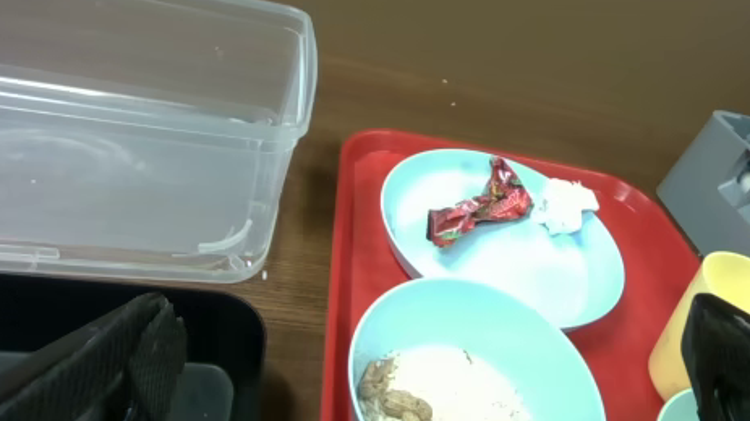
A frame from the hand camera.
(1) Operator check: the cup at (732, 277) left or right of TCP?
Solution: I'd say right.
(2) Side of the plate at (556, 271) with respect to the end effector: left or right?
Solution: Right for the plate at (556, 271).
(3) Gripper vs the red tray at (614, 342) in the camera picture: move up or move down to point straight at it?
Solution: Shift down.
(4) Say whether the arm needs to shift left or right to align with the red tray at (614, 342).
Solution: For the red tray at (614, 342), it's right.
